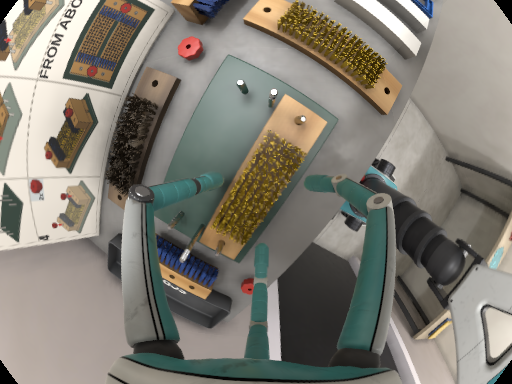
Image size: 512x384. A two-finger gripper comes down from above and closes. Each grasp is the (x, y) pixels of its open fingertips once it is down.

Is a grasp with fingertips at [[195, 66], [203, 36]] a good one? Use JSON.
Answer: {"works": true}

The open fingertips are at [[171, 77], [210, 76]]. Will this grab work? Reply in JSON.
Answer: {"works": false, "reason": "misses"}

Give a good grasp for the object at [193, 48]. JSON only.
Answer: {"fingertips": [[178, 65], [209, 37]]}

